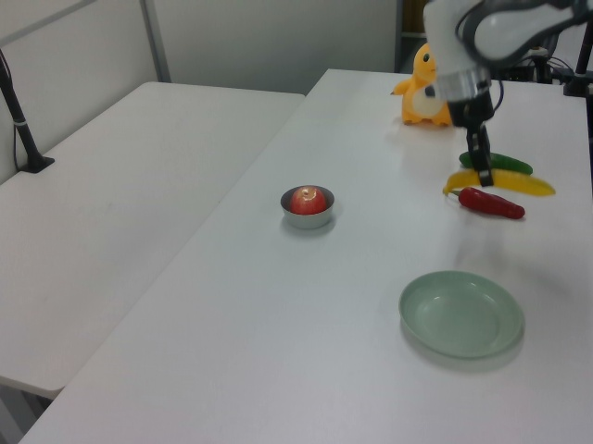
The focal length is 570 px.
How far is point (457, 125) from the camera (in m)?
1.017
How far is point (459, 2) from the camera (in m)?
0.917
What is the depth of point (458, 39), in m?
0.935
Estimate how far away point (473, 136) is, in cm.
100.7
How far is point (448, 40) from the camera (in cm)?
93.8
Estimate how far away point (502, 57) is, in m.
0.842
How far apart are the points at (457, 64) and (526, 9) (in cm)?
16.2
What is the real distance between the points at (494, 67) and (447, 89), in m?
0.125
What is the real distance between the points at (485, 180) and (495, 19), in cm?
32.2
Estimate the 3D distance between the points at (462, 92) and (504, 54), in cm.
13.9
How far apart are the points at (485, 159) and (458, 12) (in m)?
0.255
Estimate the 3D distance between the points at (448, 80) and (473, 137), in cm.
11.4
